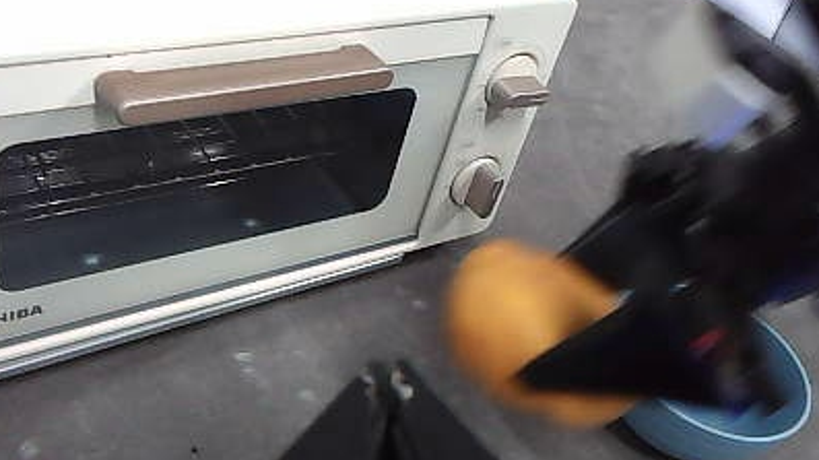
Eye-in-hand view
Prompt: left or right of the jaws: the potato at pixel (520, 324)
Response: Right

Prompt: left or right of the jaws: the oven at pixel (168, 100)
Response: Left

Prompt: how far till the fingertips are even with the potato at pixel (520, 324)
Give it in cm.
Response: 26.1 cm

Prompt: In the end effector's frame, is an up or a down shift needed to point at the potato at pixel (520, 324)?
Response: Down

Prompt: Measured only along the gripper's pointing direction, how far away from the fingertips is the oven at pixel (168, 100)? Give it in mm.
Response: 270 mm

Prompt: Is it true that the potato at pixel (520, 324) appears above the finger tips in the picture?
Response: Yes

